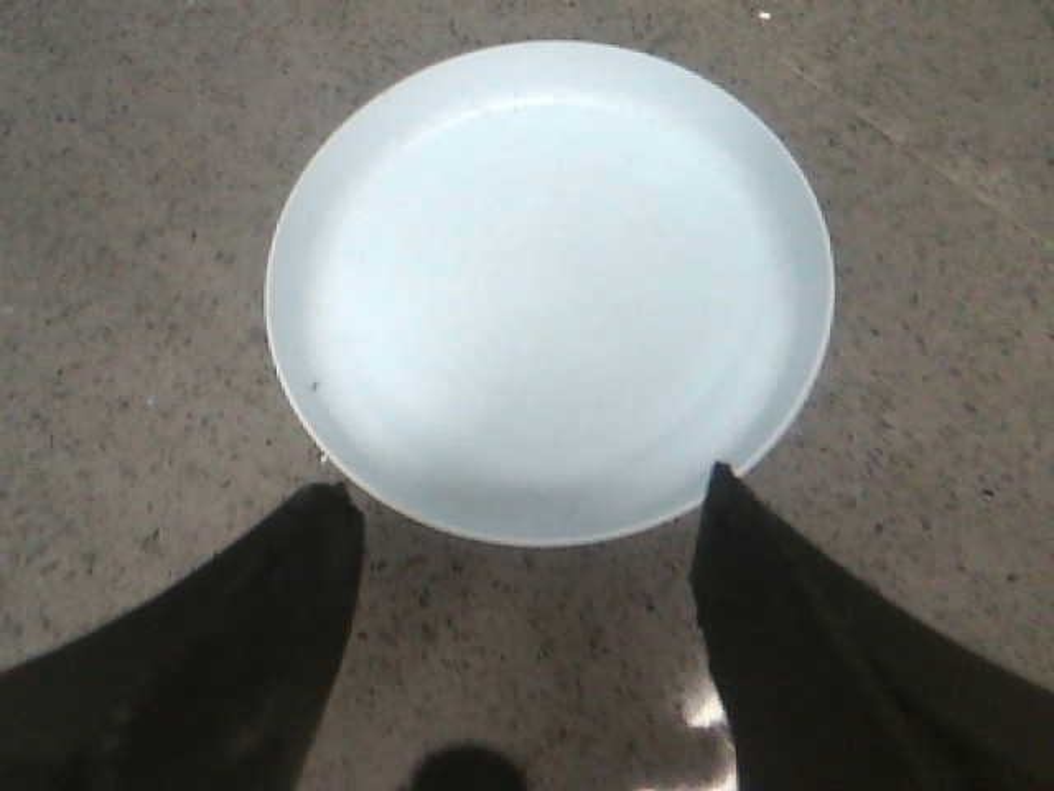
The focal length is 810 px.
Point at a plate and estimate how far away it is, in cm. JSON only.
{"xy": [550, 267], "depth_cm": 28.1}
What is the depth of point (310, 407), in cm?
25.3
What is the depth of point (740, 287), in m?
0.273
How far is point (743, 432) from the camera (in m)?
0.251
